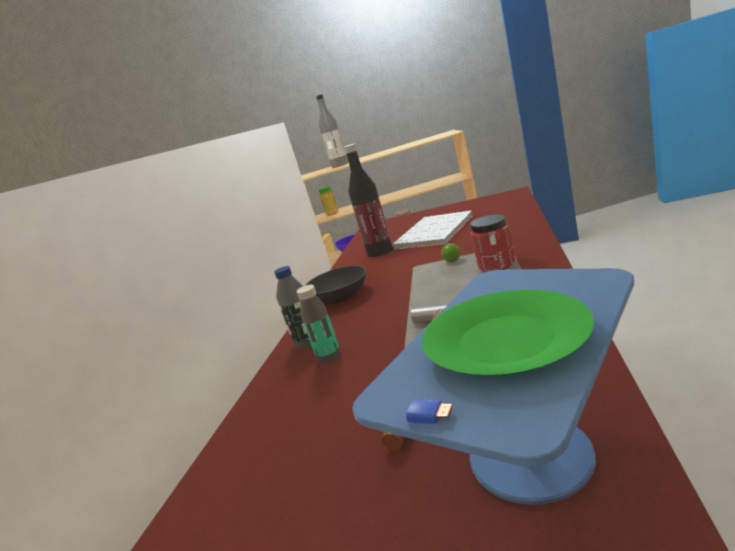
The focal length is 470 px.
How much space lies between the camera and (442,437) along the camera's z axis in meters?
0.339

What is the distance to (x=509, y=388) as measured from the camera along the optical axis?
14.49 inches

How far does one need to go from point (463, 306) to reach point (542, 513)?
0.203 meters

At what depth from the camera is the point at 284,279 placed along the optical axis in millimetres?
858

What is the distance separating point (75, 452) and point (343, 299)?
0.547 metres

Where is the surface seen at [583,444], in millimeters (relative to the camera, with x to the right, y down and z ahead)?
(220, 172, 481)

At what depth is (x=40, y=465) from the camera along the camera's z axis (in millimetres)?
625

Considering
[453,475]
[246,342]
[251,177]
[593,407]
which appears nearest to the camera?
[453,475]

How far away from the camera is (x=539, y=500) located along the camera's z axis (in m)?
0.437

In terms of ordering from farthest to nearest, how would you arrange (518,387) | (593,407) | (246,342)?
(246,342) > (593,407) > (518,387)

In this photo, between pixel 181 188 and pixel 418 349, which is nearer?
pixel 418 349

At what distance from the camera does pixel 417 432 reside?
0.352 metres

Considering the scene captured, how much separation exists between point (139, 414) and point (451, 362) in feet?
2.048

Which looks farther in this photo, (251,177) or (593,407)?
(251,177)

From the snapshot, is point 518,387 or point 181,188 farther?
point 181,188

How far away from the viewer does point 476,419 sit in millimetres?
347

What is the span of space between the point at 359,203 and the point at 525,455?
1001 millimetres

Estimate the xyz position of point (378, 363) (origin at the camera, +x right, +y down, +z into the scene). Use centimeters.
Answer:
(1.9, 14.1, 76.2)

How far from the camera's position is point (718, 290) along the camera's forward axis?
2.127 meters

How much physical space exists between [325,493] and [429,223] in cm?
98.4

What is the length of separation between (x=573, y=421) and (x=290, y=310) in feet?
2.008

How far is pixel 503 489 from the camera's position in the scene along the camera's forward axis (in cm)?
45.7

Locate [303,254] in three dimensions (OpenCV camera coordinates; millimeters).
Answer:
(-213, -69, 1580)
